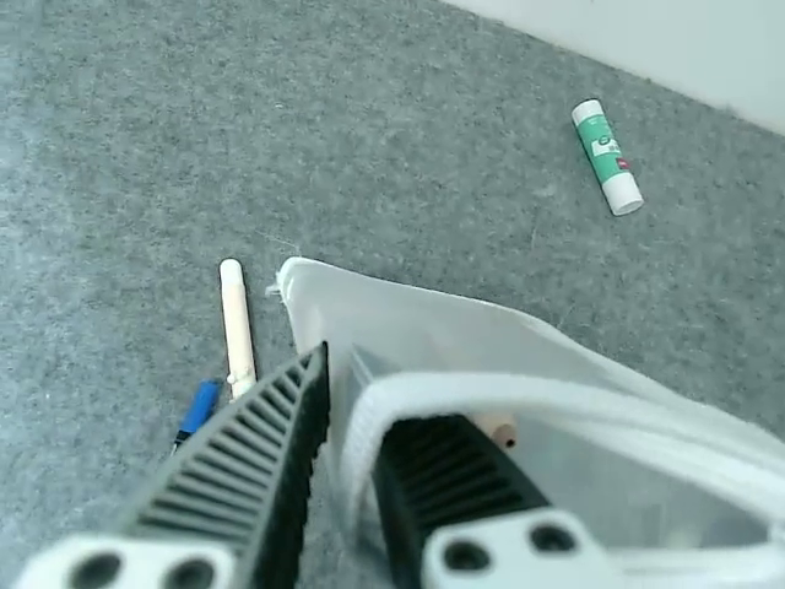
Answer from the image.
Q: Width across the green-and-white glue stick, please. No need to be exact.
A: 2 cm
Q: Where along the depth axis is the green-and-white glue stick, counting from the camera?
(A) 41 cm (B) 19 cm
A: A
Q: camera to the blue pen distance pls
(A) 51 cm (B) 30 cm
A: B
